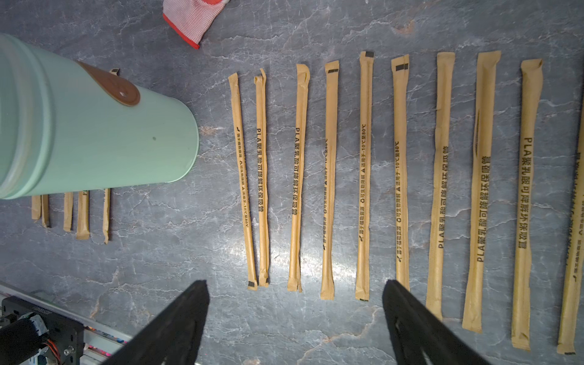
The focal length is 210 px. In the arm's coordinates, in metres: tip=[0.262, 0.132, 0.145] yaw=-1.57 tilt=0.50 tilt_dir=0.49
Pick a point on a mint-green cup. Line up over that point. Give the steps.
Mint-green cup: at (78, 142)
Where the gripper would land: (324, 225)
Offset right in the image ≈ -0.163 m
Offset up in the image ≈ 0.070 m
Image right, in the arm's axes = (cos(yaw), sin(yaw)) = (cos(-1.57), sin(-1.57)) = (0.001, -1.000)
Image up, in the arm's axes = (-sin(yaw), cos(yaw)) = (1.000, 0.001)
Move = offset right × image right + offset up × image up = -0.163 × (0.001, -1.000) + 0.070 × (1.000, 0.001) = (0.070, 0.163) m
Target = tip + move = (0.262, 0.132) + (0.070, 0.163) = (0.332, 0.295) m
Length of the move = √(0.070² + 0.163²) = 0.177 m
Lined up to begin with (within 0.02 m)? 0.177 ≥ 0.02, so no
